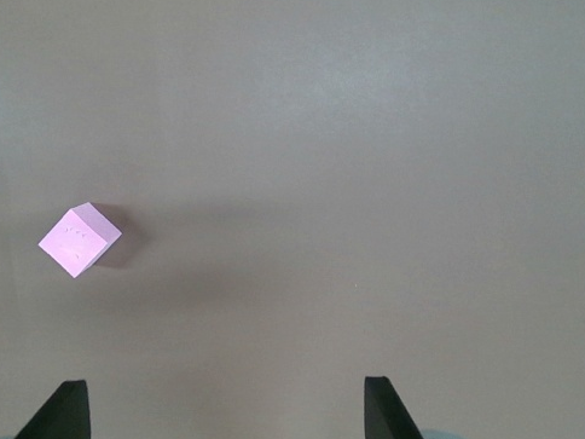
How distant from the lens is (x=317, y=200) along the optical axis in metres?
0.607

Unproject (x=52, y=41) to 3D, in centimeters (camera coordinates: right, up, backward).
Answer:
(-29.8, 22.1, -55.5)

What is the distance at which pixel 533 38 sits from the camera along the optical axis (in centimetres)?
58.5

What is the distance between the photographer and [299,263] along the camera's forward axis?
621mm

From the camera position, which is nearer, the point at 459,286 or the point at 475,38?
the point at 475,38

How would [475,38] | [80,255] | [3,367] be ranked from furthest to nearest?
[3,367]
[475,38]
[80,255]

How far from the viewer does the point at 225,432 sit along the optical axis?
2.165 feet

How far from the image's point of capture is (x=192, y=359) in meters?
0.638

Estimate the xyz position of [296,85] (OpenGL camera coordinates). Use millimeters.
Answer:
(5, 166, -580)

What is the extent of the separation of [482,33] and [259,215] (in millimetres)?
354

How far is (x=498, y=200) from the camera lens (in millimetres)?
619

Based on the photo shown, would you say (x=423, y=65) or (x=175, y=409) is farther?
(x=175, y=409)

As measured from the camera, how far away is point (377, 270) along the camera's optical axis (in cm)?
62.8

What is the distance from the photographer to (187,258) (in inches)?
24.12

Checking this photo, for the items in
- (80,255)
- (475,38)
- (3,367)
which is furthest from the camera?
(3,367)

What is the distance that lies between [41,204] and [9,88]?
152 mm

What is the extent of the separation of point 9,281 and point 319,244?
422 mm

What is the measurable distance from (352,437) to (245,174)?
40.0 cm

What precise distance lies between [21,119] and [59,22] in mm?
131

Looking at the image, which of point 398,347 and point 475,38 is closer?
point 475,38

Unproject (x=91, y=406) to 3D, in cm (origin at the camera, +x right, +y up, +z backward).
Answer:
(-28.6, -26.7, -64.4)

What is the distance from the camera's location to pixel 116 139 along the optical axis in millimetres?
580

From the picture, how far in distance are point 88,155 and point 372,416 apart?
53.9 centimetres
